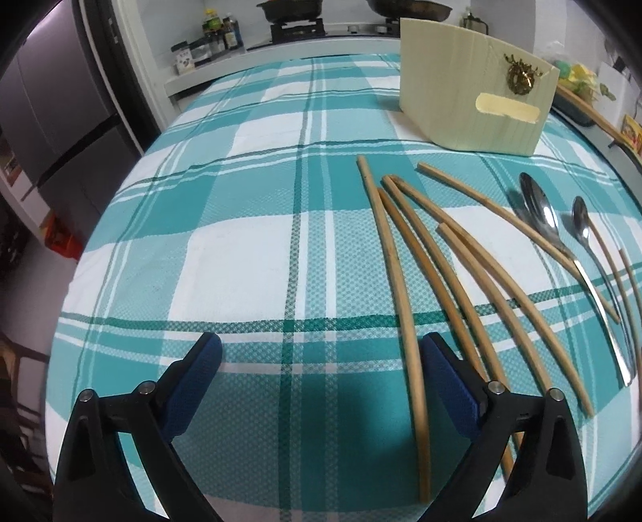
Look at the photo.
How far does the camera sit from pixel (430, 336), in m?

Somewhere near 0.101 m.

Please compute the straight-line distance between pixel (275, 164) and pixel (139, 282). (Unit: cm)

Roughly 14.8 cm in a straight line.

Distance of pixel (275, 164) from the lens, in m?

I'd estimate 0.200 m.

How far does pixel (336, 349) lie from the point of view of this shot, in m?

Pixel (336, 349) sits about 0.113 m away.

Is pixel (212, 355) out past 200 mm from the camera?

No.

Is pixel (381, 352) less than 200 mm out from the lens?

Yes.

